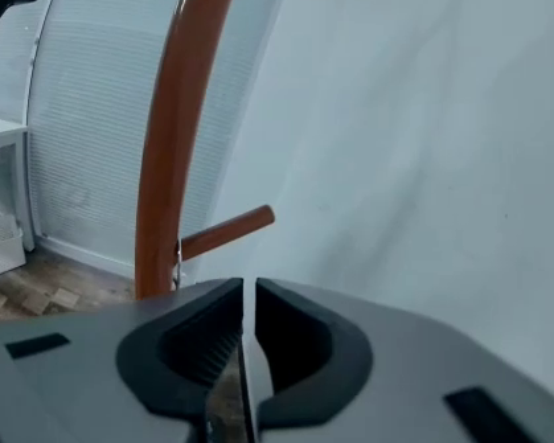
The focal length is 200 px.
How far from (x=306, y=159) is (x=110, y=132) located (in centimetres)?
73.7

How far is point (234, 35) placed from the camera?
0.470 meters

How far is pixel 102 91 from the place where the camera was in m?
0.453

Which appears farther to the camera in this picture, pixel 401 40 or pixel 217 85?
pixel 217 85

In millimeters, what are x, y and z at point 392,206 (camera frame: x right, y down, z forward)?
(210, -20, 346)

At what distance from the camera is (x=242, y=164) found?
73.2 centimetres

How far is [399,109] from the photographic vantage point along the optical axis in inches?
12.99

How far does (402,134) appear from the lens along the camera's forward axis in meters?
0.327

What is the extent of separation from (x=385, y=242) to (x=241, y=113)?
0.597m

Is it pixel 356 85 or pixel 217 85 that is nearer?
pixel 356 85

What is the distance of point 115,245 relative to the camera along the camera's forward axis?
0.791m

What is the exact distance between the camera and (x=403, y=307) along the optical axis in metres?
0.292

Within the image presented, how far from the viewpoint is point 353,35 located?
43.8 cm

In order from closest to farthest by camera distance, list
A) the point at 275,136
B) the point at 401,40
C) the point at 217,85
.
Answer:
the point at 401,40 → the point at 217,85 → the point at 275,136

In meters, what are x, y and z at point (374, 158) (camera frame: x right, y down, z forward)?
(0.209, -0.126, 0.391)

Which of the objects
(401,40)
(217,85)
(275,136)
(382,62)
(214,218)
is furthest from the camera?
(214,218)

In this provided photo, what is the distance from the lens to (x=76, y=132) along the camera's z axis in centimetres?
49.2

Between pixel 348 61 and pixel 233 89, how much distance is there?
390 mm

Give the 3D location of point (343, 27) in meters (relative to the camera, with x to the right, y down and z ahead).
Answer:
(0.258, -0.650, 0.481)

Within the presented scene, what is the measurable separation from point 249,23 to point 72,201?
40.96 inches

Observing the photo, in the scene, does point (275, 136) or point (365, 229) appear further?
point (275, 136)

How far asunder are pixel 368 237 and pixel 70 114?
1.055 m

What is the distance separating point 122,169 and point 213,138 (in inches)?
15.43
